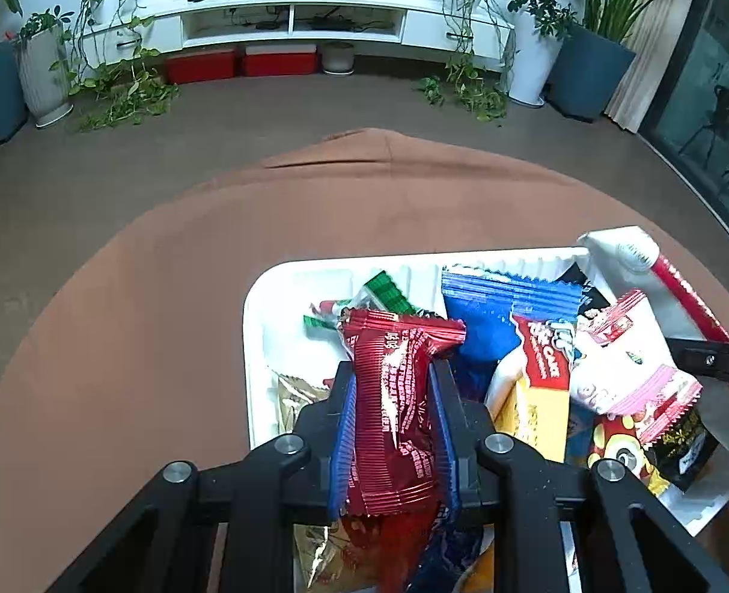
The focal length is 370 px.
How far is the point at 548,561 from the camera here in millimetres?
44

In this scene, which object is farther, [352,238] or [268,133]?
[268,133]

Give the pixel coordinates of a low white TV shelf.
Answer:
(296,14)

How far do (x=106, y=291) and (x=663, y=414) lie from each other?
32.8 cm

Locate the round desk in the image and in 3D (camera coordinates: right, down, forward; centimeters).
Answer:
(122,326), at (-15.0, 2.0, 19.5)

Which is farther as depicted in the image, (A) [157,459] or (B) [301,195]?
(B) [301,195]

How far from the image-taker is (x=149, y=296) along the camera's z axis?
0.21m

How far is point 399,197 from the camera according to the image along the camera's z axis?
29.0 cm

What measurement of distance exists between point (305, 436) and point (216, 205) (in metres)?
0.23

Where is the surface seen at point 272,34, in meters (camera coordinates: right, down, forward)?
(-0.501, -1.315, 1.522)

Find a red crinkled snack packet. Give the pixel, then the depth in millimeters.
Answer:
(398,387), 114 millimeters

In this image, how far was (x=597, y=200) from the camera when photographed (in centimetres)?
34.1

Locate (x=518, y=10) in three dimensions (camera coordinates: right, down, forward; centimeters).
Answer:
(87.8, -170.3, 160.0)

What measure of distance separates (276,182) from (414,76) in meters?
2.01

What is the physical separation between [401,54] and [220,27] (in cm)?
109.4

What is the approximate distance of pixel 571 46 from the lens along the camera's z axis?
1711 mm

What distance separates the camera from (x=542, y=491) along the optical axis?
5.9 centimetres

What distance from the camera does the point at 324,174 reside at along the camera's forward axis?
0.30 meters

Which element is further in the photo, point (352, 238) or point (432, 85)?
point (432, 85)

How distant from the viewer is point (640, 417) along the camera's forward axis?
128mm
